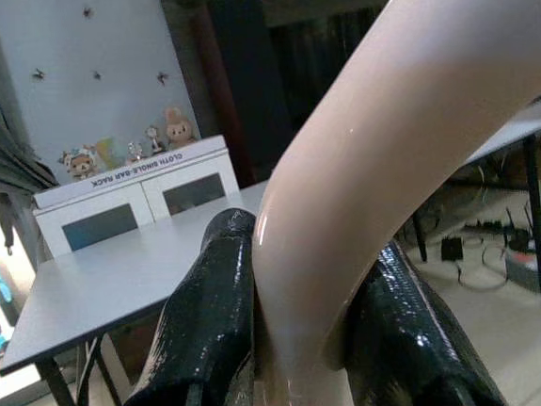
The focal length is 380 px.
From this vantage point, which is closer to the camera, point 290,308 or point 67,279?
point 290,308

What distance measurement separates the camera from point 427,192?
6.2cm

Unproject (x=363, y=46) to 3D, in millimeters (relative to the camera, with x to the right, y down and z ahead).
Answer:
(16, -27, 65)

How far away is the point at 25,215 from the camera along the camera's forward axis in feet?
4.114

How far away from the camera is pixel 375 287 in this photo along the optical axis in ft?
0.206

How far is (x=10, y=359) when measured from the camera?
67.4 cm

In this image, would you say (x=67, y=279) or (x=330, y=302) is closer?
(x=330, y=302)

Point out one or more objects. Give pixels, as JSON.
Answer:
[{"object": "pale handle", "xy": [375, 156]}]

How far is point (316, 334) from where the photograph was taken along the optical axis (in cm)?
6.6

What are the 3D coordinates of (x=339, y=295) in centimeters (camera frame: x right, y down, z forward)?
(1.1, 1.5, 6.3)

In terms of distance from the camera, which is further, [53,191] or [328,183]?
[53,191]

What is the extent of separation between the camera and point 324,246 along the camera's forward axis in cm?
5.9

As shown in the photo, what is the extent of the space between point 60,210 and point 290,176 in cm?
118.6

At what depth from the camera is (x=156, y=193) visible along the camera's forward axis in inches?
46.26

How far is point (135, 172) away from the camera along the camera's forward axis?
1.167 meters

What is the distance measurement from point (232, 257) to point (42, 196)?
1.202 meters

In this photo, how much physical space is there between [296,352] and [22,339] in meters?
0.856
